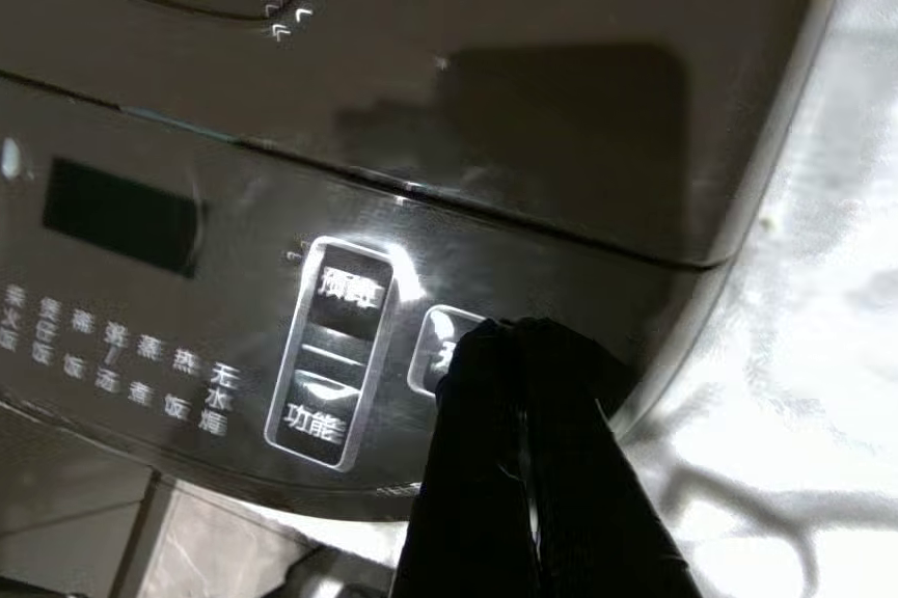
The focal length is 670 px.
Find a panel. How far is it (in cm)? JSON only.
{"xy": [107, 218], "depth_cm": 17.2}
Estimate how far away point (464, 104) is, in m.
0.148
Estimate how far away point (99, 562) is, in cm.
112.3
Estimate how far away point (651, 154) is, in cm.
14.0
